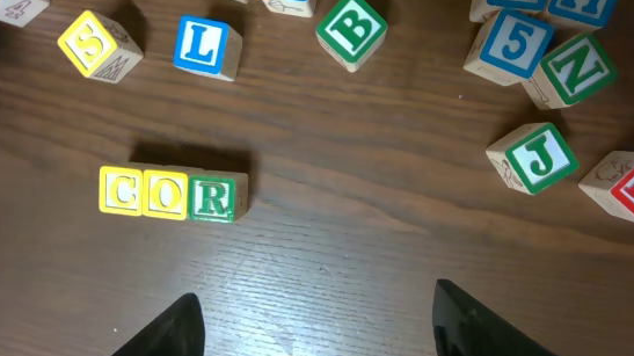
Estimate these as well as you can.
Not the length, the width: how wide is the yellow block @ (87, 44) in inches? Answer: 1.2 inches
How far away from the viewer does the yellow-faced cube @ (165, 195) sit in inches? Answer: 9.2 inches
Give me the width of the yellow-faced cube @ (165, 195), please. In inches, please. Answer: 1.2 inches
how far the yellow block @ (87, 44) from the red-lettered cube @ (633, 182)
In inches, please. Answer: 12.7 inches
